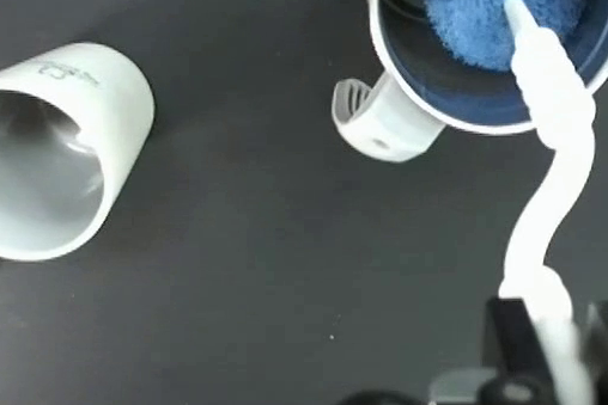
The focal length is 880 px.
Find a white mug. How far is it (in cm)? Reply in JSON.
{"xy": [35, 127], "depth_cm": 49.5}
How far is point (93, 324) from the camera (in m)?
0.573
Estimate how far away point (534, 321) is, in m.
0.160
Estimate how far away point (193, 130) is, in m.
0.521
